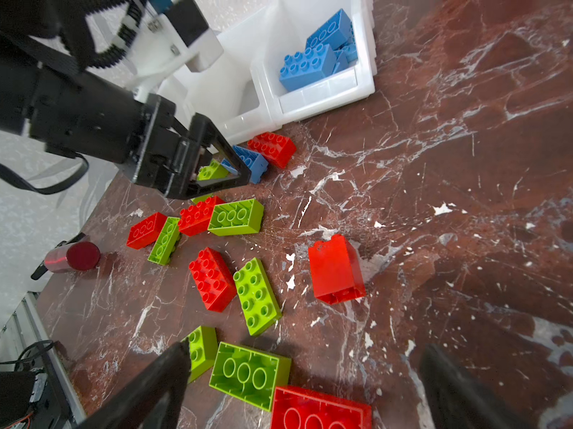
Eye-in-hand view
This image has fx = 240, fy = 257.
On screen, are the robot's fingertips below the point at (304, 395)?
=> No.
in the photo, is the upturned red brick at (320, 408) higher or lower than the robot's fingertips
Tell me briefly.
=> In the photo, the upturned red brick at (320, 408) appears lower than the robot's fingertips.
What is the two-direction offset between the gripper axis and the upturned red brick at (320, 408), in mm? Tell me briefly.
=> The gripper should go 14 millimeters right and 91 millimeters down.
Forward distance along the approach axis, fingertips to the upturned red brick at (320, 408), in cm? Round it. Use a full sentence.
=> Depth-wise, along the approach, the upturned red brick at (320, 408) lies in front of the fingers by 3 centimeters.
